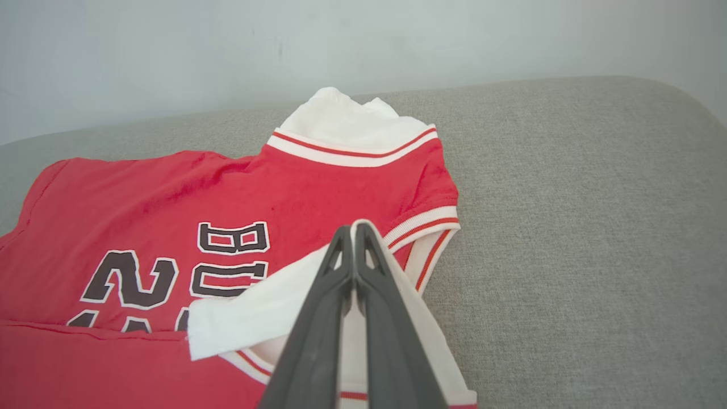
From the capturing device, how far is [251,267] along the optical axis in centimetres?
19.8

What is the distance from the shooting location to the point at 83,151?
1.084ft

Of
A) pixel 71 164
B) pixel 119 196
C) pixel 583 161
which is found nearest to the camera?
pixel 583 161

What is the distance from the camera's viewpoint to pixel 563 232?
192 mm

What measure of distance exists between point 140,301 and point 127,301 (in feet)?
0.036

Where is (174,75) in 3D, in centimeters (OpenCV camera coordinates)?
(-32.2, -25.6, 45.7)

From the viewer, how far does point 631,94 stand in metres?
0.283

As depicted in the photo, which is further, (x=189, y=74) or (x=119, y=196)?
(x=189, y=74)

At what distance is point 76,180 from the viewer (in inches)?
11.38

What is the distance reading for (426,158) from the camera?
20.7cm

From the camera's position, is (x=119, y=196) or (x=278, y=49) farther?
(x=278, y=49)

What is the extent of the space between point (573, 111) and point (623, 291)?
18.8 centimetres

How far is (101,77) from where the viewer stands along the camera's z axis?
458 mm

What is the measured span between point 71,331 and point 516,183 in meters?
0.354

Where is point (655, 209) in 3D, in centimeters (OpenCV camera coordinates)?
(21.6, -1.2, 19.5)

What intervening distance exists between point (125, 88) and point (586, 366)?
0.720 meters

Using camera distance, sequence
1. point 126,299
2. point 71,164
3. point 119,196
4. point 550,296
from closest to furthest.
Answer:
point 550,296 → point 126,299 → point 119,196 → point 71,164

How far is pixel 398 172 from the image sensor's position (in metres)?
0.213

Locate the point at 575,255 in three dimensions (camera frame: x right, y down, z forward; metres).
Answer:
(0.141, 0.019, 0.182)

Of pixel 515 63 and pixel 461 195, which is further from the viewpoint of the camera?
pixel 515 63

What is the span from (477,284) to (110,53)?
630mm

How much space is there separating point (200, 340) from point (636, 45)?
64.0cm

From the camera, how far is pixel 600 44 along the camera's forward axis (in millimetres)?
388
